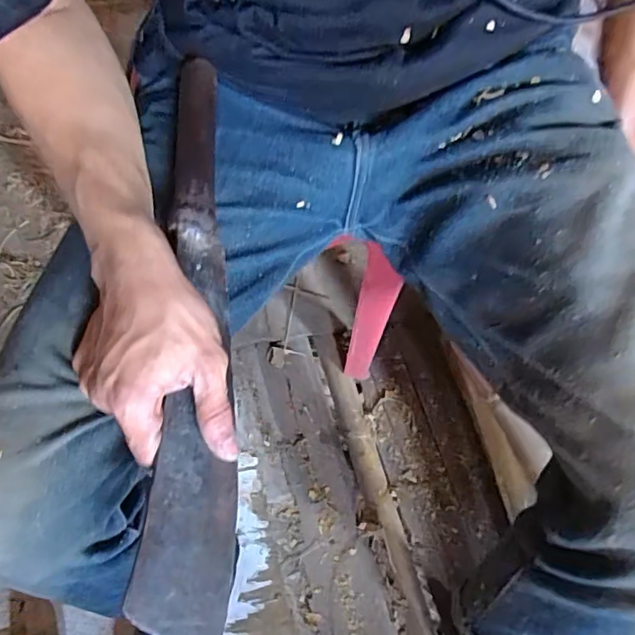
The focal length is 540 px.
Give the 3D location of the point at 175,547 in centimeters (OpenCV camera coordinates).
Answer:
(-8.4, 13.7, 29.3)

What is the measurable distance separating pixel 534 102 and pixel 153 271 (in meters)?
0.331

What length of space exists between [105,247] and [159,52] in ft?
0.766

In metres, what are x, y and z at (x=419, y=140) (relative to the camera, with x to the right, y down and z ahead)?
(0.075, -0.137, 0.485)

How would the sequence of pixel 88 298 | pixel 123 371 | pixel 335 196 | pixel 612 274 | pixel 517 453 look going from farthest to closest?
1. pixel 517 453
2. pixel 335 196
3. pixel 612 274
4. pixel 88 298
5. pixel 123 371

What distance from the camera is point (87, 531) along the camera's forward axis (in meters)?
0.323

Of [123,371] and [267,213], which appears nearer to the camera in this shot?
[123,371]

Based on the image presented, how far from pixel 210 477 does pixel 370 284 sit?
1.494 feet

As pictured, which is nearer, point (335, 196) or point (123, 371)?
point (123, 371)

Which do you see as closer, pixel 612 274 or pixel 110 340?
pixel 110 340

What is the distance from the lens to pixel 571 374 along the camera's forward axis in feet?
1.417

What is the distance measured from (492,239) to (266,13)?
24.7 centimetres

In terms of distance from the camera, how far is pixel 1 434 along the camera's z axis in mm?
305

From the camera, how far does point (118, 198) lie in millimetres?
339

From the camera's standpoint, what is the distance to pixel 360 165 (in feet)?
1.565

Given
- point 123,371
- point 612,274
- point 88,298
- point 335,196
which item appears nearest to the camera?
point 123,371

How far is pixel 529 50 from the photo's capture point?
494mm

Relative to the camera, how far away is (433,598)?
0.821 metres

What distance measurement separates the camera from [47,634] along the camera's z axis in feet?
2.234

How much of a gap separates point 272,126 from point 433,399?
2.028 ft

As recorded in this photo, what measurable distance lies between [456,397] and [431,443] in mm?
90

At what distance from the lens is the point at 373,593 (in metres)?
0.816

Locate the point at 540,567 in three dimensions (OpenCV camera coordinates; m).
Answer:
(0.195, 0.230, 0.502)
